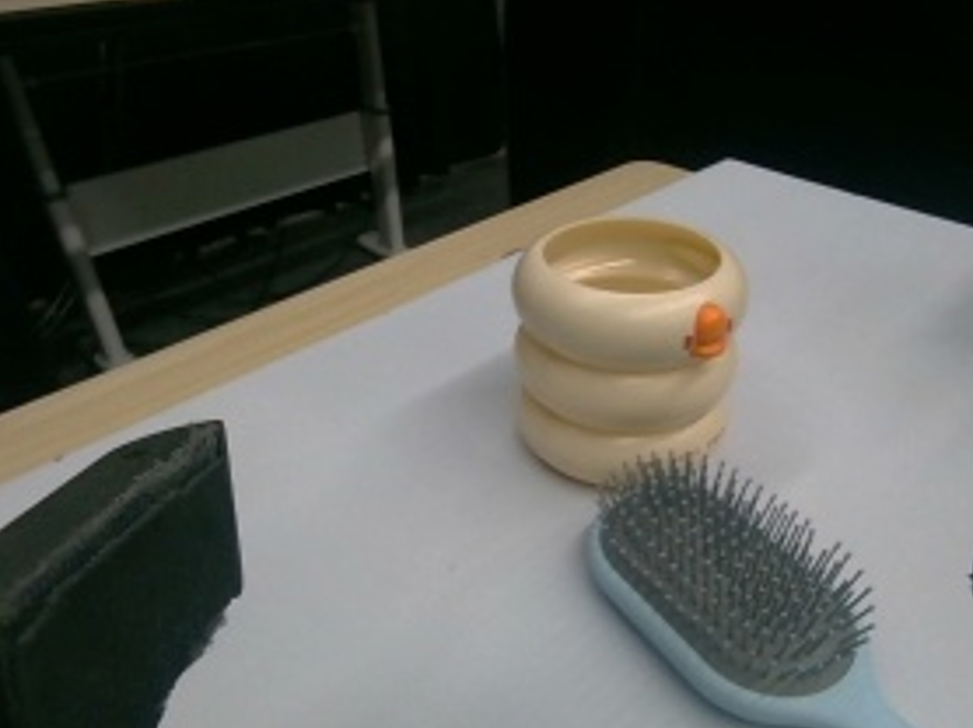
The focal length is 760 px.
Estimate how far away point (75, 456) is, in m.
0.38
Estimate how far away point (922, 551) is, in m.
0.33
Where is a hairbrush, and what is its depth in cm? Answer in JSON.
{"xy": [743, 610], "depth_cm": 26.8}
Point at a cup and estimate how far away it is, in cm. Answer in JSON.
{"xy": [628, 344], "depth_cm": 30.4}
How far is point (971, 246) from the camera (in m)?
0.57
